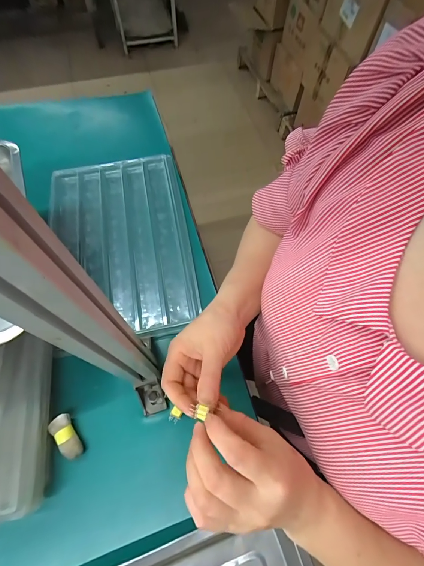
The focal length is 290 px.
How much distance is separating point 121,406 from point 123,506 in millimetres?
105

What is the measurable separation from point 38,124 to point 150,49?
1925 mm

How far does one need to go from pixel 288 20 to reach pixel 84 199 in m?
1.597

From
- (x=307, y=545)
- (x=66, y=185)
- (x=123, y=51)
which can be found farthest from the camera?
(x=123, y=51)

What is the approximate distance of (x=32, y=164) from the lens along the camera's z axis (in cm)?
69.0

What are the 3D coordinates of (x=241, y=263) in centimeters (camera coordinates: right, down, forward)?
(3.5, -2.3, 34.7)

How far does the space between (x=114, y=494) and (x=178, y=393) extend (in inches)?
6.68

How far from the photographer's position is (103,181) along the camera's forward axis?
20.34 inches

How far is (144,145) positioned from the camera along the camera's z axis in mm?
716

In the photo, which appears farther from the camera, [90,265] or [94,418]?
[90,265]

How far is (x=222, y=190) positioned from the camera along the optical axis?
4.959 ft

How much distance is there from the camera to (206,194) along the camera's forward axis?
146.3 cm

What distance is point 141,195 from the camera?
19.59 inches

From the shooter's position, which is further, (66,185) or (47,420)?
(66,185)

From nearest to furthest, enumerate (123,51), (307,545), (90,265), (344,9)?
(307,545)
(90,265)
(344,9)
(123,51)

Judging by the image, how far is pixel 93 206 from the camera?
0.484 metres

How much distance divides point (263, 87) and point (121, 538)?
207.2 cm

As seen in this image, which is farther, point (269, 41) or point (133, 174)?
point (269, 41)

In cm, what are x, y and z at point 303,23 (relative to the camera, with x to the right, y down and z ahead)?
(39.7, -113.0, 127.1)

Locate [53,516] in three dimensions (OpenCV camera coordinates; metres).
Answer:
(-0.173, 0.254, 0.318)

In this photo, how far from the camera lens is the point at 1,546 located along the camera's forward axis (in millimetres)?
308

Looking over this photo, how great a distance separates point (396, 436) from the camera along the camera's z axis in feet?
0.895

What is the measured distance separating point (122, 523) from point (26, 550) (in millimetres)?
100
